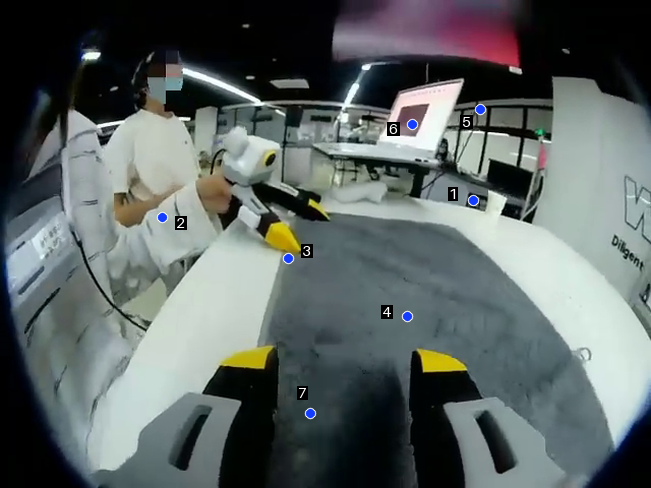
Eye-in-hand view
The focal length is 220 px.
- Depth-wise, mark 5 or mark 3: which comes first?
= mark 3
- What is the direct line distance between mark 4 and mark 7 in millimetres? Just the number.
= 121
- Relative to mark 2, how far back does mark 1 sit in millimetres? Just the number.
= 1576
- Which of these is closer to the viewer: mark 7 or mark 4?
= mark 7
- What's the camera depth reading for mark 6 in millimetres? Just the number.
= 516
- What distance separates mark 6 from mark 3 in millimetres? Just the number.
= 536
